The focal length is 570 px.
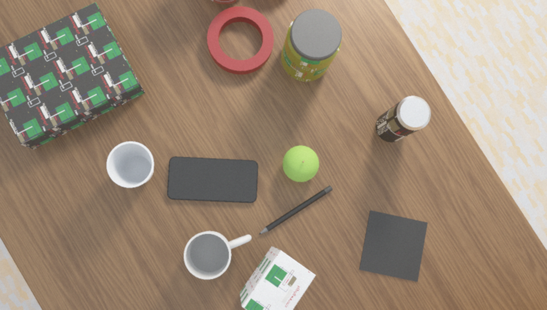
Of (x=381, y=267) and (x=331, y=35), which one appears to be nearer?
(x=331, y=35)

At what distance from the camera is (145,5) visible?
98.2 cm

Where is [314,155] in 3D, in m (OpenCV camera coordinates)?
(0.067, 0.001, 0.927)

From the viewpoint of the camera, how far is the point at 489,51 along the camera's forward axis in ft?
6.048

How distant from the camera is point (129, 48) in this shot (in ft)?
3.186

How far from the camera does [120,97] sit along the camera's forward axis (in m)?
0.916

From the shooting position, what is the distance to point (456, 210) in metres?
0.981

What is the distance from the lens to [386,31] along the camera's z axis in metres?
1.011

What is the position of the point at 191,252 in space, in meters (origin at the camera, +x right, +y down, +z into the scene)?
(-0.134, 0.161, 0.933)

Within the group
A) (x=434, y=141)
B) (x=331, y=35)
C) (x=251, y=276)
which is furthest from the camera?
(x=434, y=141)

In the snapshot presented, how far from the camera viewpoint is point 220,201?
0.944m

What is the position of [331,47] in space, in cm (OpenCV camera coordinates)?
(8.8, -16.3, 86.1)

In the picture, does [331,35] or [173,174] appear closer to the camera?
[331,35]

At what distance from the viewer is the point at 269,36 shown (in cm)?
96.8

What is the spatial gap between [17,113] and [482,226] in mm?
788

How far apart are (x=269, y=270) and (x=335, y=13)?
0.480 metres

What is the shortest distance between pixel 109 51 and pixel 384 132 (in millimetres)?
466

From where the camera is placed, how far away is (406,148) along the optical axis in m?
0.987

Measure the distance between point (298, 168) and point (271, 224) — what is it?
10.8 cm

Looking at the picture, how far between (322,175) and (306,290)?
7.63 inches

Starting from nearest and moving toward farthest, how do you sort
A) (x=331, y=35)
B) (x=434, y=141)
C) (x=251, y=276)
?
1. (x=331, y=35)
2. (x=251, y=276)
3. (x=434, y=141)

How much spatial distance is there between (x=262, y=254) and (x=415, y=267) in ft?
0.849
